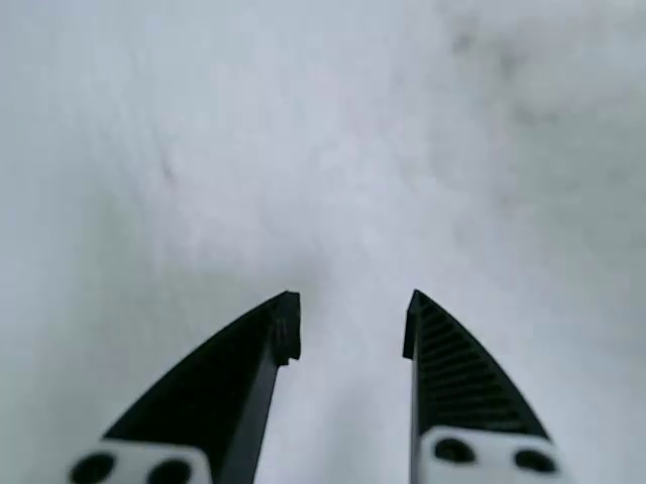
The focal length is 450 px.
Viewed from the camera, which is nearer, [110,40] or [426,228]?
[426,228]

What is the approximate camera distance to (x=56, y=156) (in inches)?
8.79

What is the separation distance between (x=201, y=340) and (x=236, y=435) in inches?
4.73

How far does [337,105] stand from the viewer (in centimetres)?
19.0

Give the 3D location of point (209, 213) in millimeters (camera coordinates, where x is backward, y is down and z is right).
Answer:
(-200, -13, -50)

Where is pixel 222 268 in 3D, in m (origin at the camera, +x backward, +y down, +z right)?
(-0.197, 0.011, -0.044)

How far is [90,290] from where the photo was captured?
21.2cm

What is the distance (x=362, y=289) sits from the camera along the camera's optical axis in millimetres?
181

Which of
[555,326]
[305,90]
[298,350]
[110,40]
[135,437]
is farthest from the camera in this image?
[110,40]

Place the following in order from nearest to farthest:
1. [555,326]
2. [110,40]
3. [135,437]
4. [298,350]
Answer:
[135,437] → [298,350] → [555,326] → [110,40]

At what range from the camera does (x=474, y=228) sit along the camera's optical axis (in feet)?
0.567

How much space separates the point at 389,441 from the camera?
0.574 feet

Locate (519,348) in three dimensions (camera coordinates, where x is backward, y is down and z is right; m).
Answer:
(-0.166, 0.038, 0.071)

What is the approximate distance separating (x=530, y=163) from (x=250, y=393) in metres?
0.134

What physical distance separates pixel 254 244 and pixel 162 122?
0.241ft

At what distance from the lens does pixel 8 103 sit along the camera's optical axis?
0.234 metres

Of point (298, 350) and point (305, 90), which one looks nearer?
point (298, 350)

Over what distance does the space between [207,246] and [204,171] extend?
3.3 centimetres

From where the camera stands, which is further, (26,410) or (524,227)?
(26,410)

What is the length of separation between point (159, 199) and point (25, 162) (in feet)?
0.261

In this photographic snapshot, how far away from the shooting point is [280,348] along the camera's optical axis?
0.121 metres

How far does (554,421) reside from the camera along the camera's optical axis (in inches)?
6.34

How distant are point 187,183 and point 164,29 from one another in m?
0.075
